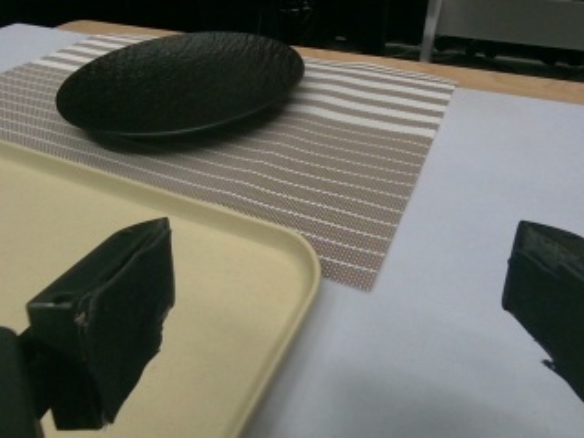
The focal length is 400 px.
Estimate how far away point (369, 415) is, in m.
0.15
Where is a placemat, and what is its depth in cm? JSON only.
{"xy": [342, 172], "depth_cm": 26.6}
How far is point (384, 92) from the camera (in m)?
0.35
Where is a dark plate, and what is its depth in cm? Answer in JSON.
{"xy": [187, 77], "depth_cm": 37.0}
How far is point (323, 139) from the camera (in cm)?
29.7
